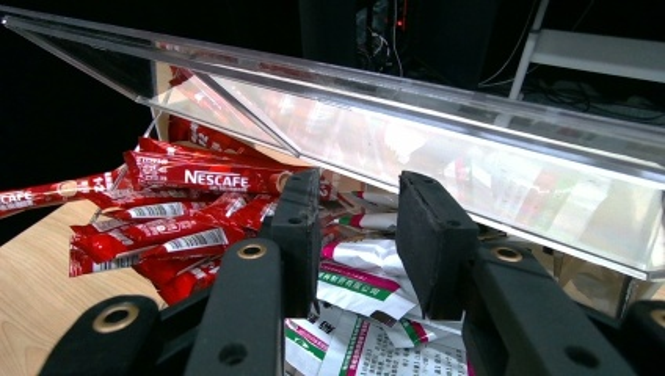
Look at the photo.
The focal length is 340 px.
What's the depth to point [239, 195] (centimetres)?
20.4 centimetres.
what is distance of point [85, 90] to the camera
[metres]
0.938 metres.
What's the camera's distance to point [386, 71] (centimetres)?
184.6 centimetres.
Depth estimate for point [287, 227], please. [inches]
2.9 inches.
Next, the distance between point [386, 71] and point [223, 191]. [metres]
1.793 metres.
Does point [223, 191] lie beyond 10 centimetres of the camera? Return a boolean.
True
